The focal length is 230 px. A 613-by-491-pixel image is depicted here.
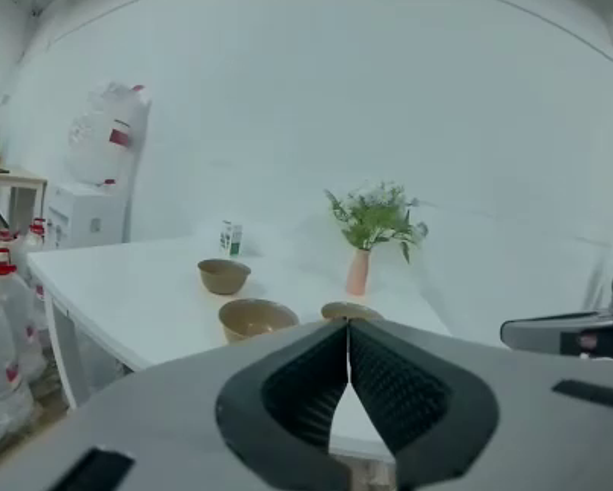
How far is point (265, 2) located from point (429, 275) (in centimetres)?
140.3

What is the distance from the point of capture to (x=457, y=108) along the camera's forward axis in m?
0.62

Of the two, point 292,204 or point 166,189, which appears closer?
point 292,204

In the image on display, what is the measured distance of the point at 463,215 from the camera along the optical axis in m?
0.67

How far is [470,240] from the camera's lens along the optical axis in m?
0.68

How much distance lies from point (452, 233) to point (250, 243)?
728 mm

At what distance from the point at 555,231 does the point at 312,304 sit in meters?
0.95

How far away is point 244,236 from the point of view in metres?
0.87

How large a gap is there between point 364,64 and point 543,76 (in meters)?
0.81

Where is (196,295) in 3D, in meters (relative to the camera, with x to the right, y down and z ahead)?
(-0.224, 0.106, 0.467)

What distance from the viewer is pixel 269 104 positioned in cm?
77.8

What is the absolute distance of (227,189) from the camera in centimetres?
86.0

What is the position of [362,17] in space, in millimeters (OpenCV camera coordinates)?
(196, -928, 637)

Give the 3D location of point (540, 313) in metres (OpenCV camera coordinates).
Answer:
(0.908, 0.327, 0.639)

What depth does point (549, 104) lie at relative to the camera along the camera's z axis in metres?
0.50

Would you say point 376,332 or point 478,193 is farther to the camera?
point 478,193

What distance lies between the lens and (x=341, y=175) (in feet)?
2.47

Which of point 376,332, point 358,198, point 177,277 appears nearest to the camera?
point 376,332

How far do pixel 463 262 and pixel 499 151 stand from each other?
1.435 ft

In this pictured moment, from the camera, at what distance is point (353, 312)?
43.6 centimetres

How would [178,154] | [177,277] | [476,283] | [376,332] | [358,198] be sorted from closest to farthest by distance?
[376,332] → [177,277] → [358,198] → [476,283] → [178,154]

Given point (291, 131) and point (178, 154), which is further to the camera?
point (178, 154)

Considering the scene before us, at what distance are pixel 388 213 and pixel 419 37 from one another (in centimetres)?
78.1
